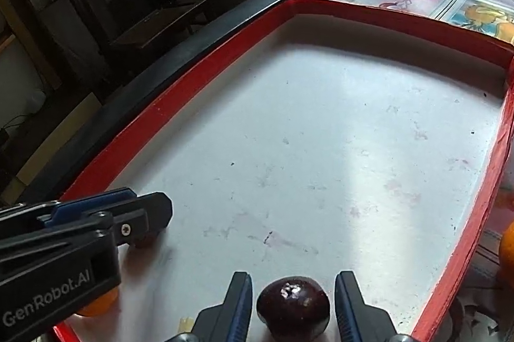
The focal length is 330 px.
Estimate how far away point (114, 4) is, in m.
1.132
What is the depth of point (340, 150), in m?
0.173
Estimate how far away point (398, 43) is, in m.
0.214
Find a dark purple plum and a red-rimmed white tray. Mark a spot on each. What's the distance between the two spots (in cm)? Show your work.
Dark purple plum: pixel (293, 311), depth ≈ 10.4 cm
Red-rimmed white tray: pixel (503, 149), depth ≈ 12.2 cm
Gap across the image ≈ 11.2 cm
Depth gap = 12.2 − 10.4 = 1.8 cm
Total distance = √(gap across the image² + depth gap²) = √(11.2² + 1.8²) = 11.3 cm
